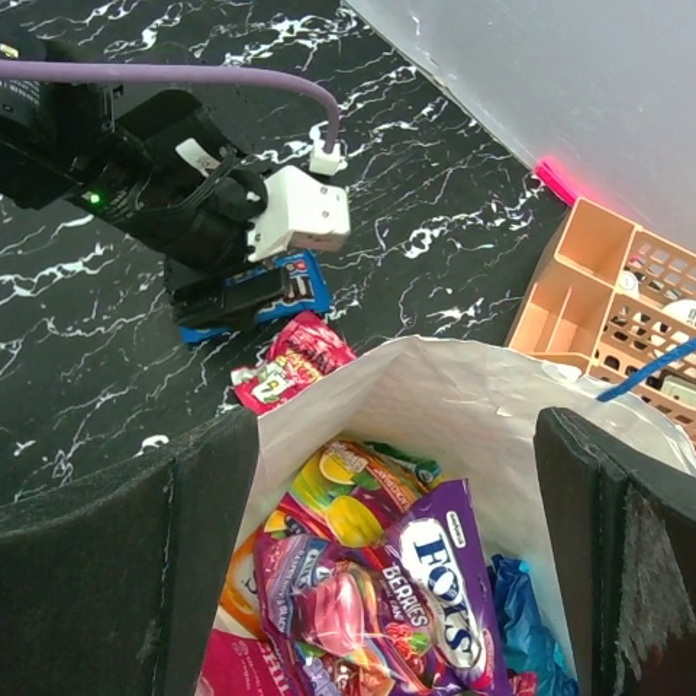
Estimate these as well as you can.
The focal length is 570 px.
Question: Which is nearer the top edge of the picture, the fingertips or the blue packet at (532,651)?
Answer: The fingertips.

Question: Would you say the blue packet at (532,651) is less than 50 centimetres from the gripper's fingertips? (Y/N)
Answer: Y.

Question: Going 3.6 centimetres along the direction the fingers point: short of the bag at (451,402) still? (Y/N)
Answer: Y.

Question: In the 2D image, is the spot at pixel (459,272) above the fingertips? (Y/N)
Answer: Y.

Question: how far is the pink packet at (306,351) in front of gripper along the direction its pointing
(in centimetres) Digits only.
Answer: 24.7

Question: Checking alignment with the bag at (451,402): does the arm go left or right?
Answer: right

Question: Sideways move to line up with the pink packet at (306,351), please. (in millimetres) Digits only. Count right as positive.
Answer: -97

